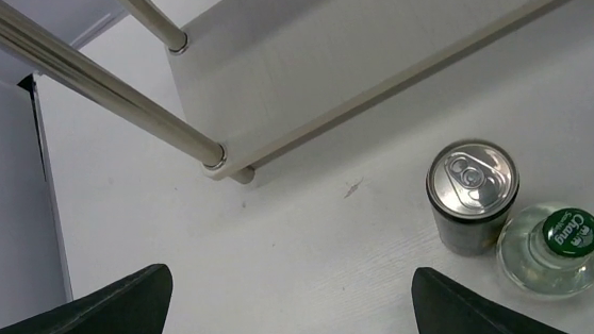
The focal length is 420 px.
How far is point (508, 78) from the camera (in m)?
0.408
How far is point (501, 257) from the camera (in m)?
0.277
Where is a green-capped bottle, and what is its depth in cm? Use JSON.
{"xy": [550, 247], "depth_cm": 21.9}
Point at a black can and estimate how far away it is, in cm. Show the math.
Pixel: (473, 177)
Opposite edges: (427, 179), (508, 212)
Apparent size = √((508 - 427)² + (212 - 179)²) = 87 px
Actual size ≈ 5.3 cm
Depth = focal length · actual size / apparent size = 420 · 5.3 / 87 = 25.6 cm
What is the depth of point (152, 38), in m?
0.594
